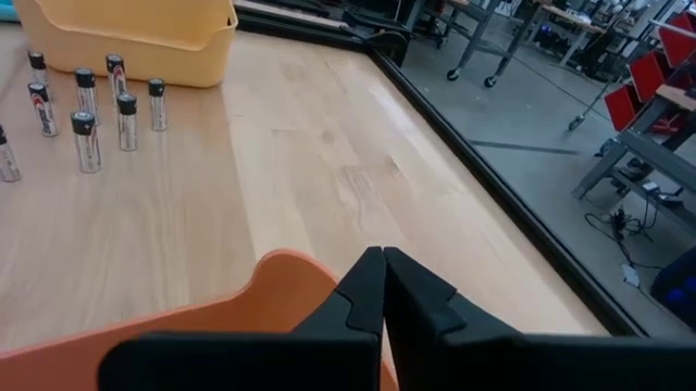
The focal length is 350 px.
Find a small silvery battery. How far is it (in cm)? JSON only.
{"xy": [126, 99], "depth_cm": 27.6}
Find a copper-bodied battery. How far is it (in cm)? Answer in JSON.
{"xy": [37, 88], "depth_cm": 26.1}
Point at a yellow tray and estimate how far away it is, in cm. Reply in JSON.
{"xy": [182, 54], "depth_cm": 37.7}
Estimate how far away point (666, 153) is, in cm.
196.5
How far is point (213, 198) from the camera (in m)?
0.29
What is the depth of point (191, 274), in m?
0.23
